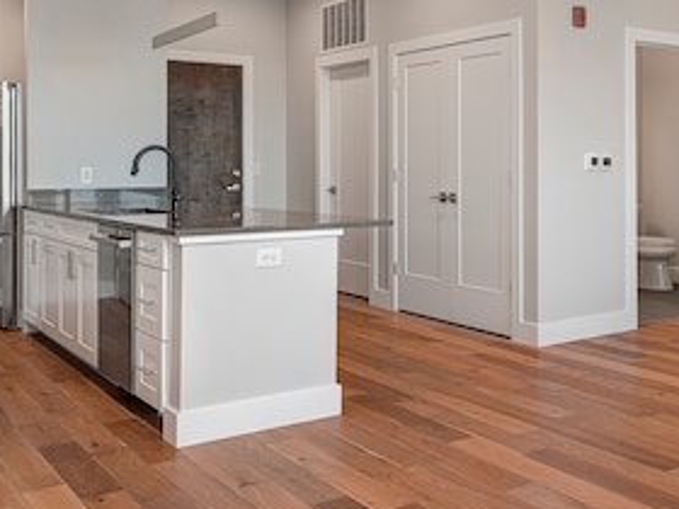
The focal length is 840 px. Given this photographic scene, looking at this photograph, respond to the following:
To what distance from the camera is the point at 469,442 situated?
141 inches

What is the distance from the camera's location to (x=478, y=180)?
5.72 m

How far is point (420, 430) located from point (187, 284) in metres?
1.19

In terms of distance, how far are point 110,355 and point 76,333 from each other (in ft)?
2.08

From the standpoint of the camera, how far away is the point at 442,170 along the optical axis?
20.0 ft

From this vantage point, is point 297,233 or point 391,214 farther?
point 391,214

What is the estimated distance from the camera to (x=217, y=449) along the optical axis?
3.69m

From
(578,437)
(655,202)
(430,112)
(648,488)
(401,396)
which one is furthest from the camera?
(655,202)

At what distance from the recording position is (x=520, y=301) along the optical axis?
5.40 meters

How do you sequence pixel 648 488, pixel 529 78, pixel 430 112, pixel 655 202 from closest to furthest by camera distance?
pixel 648 488 → pixel 529 78 → pixel 430 112 → pixel 655 202

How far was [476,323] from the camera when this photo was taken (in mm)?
5844

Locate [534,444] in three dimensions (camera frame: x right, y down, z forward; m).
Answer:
(0.83, 0.80, 3.52)

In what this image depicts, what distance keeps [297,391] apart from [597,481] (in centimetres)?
146

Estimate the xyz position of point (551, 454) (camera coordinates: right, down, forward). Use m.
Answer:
(0.87, 0.81, 3.40)

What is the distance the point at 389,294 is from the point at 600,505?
3.97m

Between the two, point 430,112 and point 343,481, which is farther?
point 430,112

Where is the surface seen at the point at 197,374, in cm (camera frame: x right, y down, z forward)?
(-57, 50, 377)

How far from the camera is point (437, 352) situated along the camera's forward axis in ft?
17.2

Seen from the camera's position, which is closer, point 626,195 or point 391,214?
point 626,195

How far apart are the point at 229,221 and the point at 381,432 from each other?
1.19m

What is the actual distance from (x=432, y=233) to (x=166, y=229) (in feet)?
9.45

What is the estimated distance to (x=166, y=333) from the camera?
385cm

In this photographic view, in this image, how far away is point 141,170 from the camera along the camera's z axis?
21.9 feet
